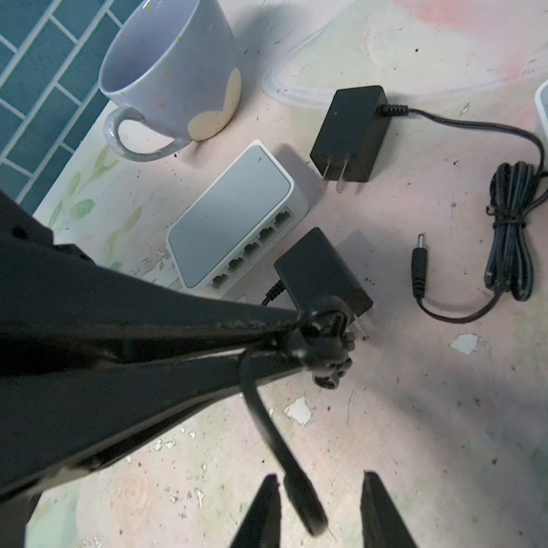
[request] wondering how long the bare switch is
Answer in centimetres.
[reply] about 10.5 centimeters
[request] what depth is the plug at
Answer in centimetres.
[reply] about 7.0 centimeters
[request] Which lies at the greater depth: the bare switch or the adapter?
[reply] the bare switch
